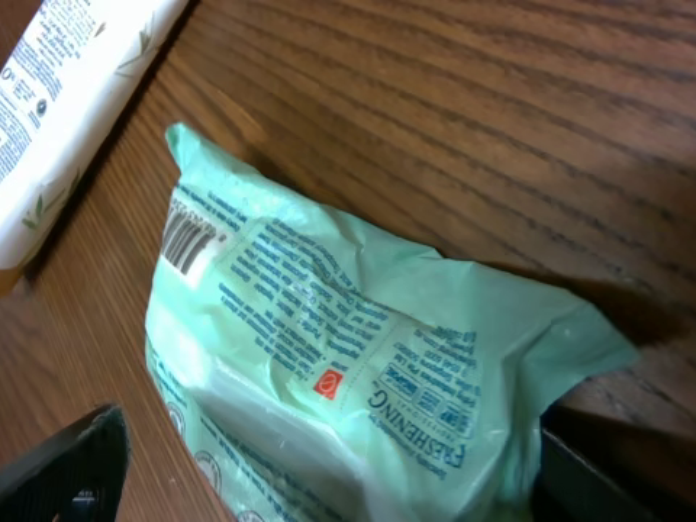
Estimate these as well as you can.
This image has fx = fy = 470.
closest between the spot at pixel (x=241, y=105) and the spot at pixel (x=329, y=80): The spot at pixel (x=329, y=80)
viewer distance to the spot at pixel (x=45, y=166): 19.2 cm
nearer item, the spot at pixel (x=152, y=105) vs the spot at pixel (x=174, y=254): The spot at pixel (x=174, y=254)
front-most of the spot at pixel (x=393, y=216), the spot at pixel (x=583, y=161): The spot at pixel (x=583, y=161)
